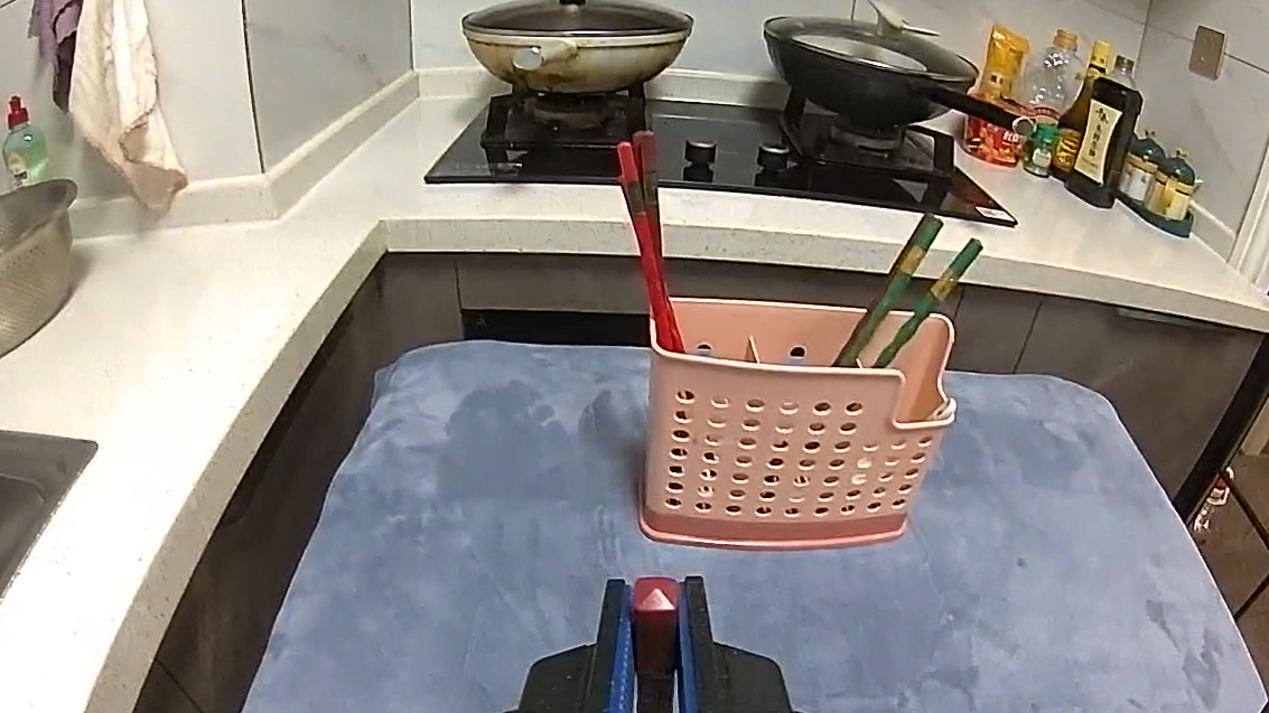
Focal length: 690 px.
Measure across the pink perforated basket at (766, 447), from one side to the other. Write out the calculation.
True size ≈ 15.9 cm
Opposite edges: (791, 548), (808, 305)
Size in pixels = √((808 - 791)² + (548 - 305)²) = 244 px
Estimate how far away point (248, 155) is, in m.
0.634
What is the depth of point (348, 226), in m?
0.666
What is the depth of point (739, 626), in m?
0.399
